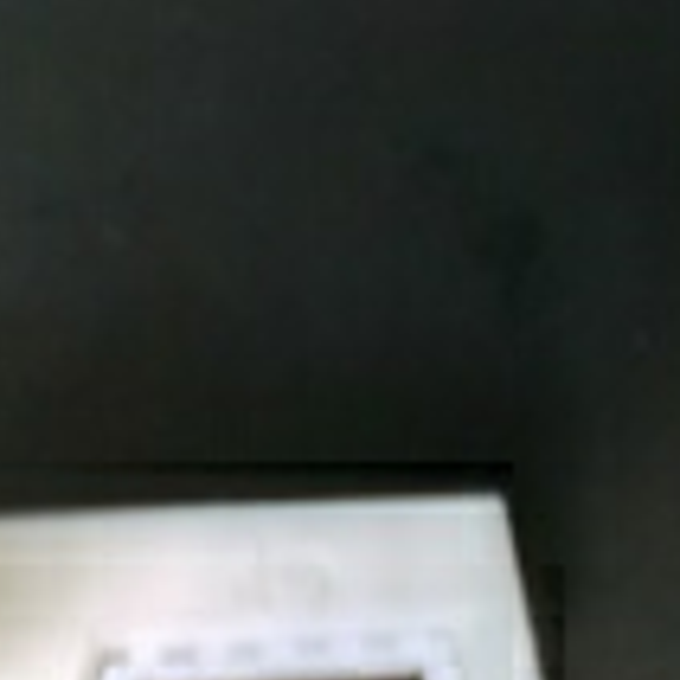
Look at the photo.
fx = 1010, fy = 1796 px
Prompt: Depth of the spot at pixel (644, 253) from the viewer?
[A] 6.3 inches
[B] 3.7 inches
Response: [B]

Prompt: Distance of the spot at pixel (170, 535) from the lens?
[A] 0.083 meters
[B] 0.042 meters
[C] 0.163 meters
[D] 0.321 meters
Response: [A]

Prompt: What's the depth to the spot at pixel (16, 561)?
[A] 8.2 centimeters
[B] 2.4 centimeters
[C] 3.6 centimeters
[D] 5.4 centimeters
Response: [A]

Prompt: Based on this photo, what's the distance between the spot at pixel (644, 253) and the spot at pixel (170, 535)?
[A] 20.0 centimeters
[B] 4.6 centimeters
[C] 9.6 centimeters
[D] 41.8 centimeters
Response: [B]

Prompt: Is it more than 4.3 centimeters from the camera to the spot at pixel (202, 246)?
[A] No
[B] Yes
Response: [B]

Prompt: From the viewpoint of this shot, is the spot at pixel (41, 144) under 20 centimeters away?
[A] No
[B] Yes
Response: [B]

